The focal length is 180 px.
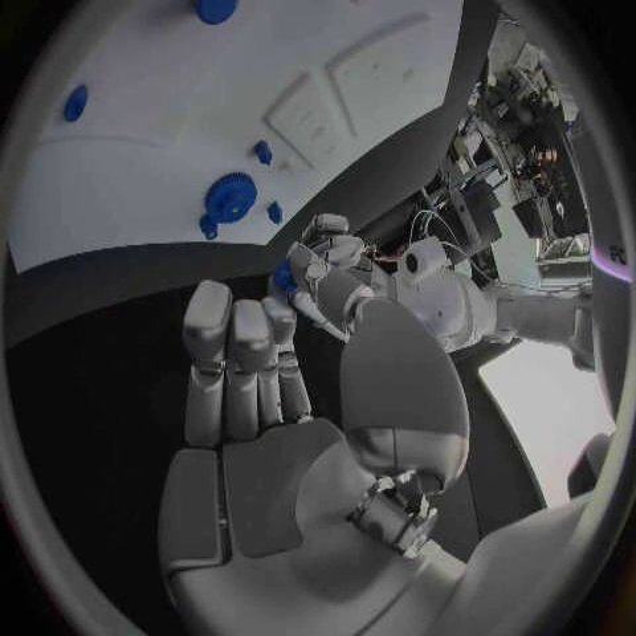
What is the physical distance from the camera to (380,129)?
7.38 inches

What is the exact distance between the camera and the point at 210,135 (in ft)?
0.34

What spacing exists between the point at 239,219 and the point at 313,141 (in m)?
0.11

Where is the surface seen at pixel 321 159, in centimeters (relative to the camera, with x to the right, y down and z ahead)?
(1.1, -16.7, 20.1)

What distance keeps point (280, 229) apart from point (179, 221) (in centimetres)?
20.7

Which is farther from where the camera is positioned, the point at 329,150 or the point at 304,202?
the point at 304,202

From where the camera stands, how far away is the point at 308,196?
11.01 inches

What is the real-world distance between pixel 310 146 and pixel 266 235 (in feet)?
0.59

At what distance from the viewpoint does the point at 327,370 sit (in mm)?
1272

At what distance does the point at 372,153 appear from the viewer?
9.52 inches

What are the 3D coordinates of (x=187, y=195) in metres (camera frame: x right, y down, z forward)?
(-0.127, -0.099, 0.139)

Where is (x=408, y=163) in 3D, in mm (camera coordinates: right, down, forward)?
(223, -286, 322)

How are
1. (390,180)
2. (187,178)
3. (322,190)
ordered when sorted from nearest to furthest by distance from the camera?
1. (187,178)
2. (322,190)
3. (390,180)

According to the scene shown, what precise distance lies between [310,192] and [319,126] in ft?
0.41

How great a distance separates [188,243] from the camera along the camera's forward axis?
0.21 metres

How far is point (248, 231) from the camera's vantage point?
273 millimetres

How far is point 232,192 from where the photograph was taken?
16.1cm

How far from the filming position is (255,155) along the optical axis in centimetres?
15.0

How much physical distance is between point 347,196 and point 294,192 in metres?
0.16

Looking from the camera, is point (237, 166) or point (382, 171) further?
point (382, 171)

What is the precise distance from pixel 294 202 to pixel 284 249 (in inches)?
7.37

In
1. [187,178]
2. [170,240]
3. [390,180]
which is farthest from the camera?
[390,180]

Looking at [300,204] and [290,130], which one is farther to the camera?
[300,204]
